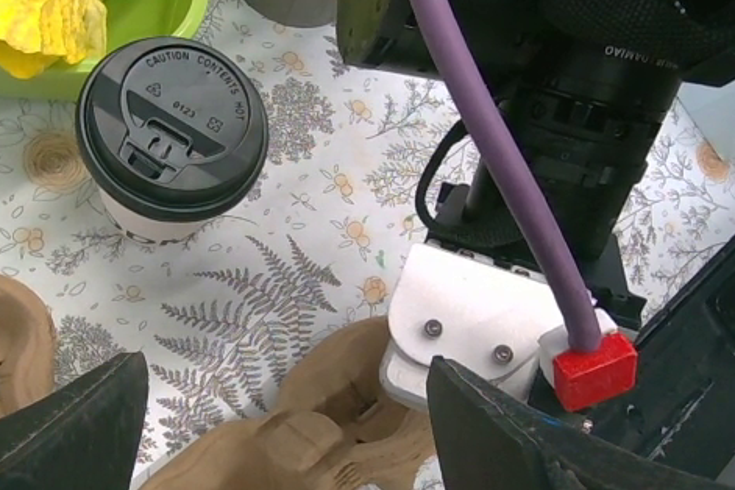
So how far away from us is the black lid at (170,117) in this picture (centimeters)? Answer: 27.8
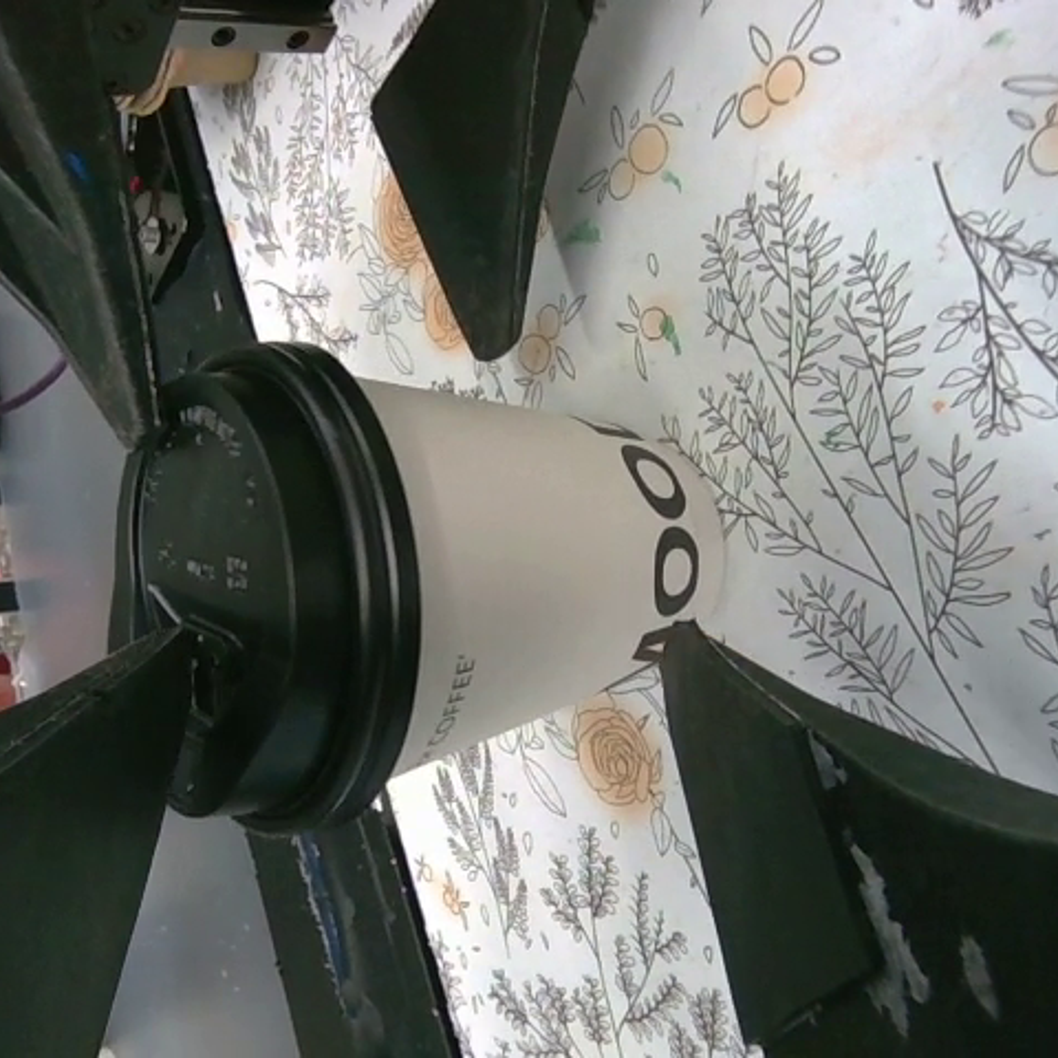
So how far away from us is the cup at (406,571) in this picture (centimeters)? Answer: 12.9
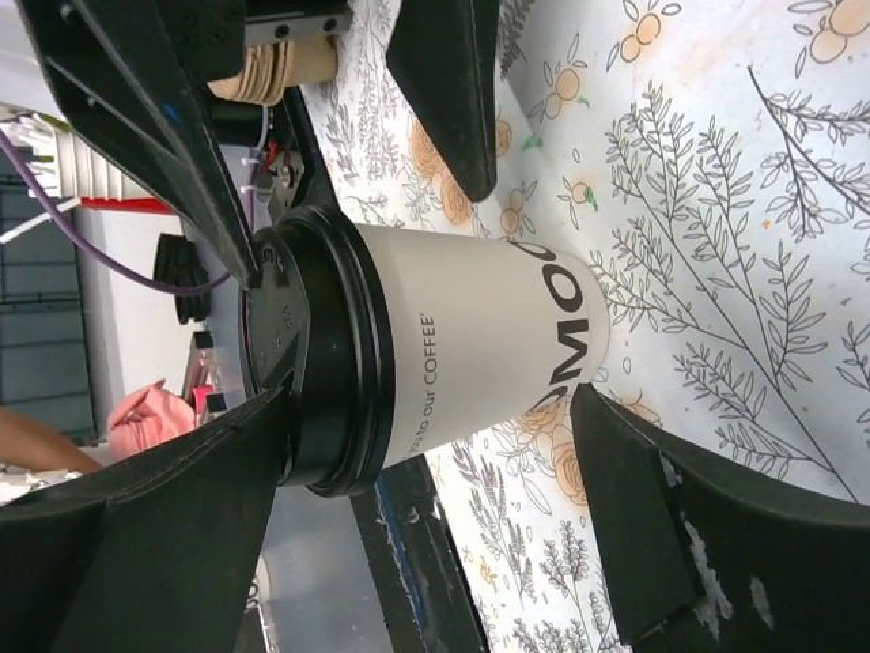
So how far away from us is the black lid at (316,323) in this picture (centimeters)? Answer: 13.1
